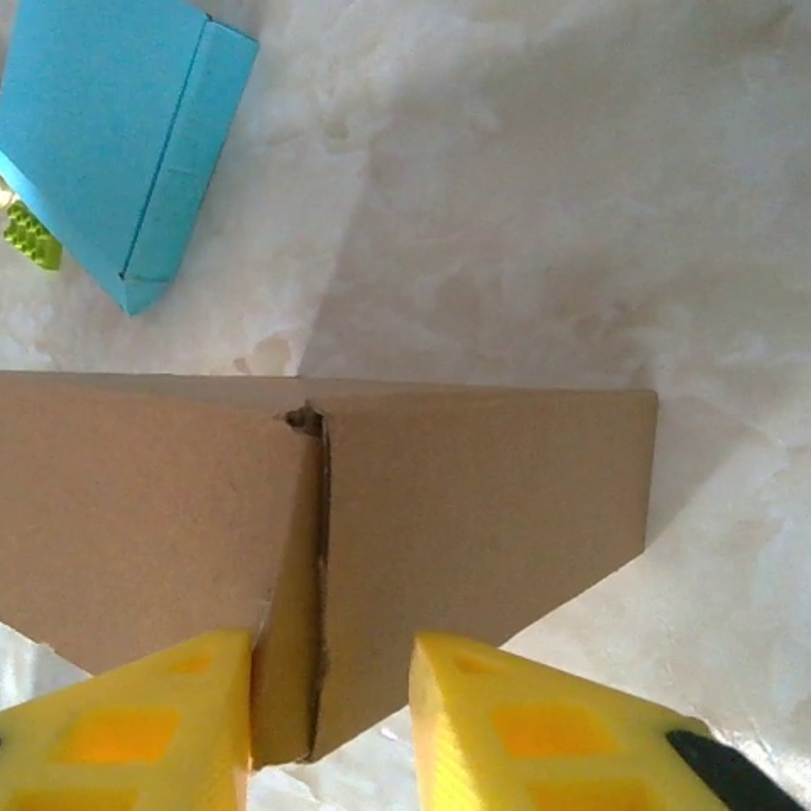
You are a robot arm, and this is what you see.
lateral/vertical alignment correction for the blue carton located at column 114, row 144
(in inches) Left: 4.4 in, up: 1.9 in.
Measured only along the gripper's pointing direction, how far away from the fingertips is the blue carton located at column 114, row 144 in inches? Roughly 11.7 in.
